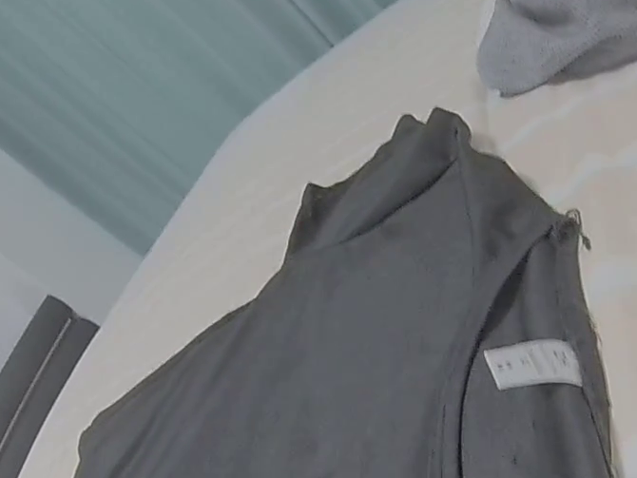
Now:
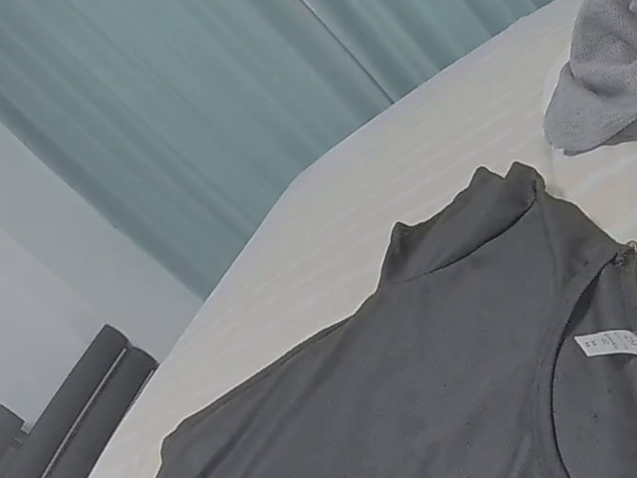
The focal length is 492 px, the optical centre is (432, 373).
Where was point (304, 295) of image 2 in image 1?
[219, 267]
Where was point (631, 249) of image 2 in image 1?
[571, 221]
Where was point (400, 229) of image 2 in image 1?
[313, 191]
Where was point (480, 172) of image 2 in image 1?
[404, 120]
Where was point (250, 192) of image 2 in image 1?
[191, 148]
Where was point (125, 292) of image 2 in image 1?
[67, 259]
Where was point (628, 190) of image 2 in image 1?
[572, 141]
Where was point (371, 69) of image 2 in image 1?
[313, 16]
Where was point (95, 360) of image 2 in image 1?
[39, 333]
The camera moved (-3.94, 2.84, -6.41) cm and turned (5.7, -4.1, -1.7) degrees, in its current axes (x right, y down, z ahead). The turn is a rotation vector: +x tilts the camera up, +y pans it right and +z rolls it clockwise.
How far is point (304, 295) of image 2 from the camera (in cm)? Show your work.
Same point in image 1: (219, 267)
Lens distortion: too large to triangulate
Depth by eye ≈ 63.9 cm
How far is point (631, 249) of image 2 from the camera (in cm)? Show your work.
Same point in image 1: (571, 221)
Lens distortion: too large to triangulate
Depth by eye ≈ 28.0 cm
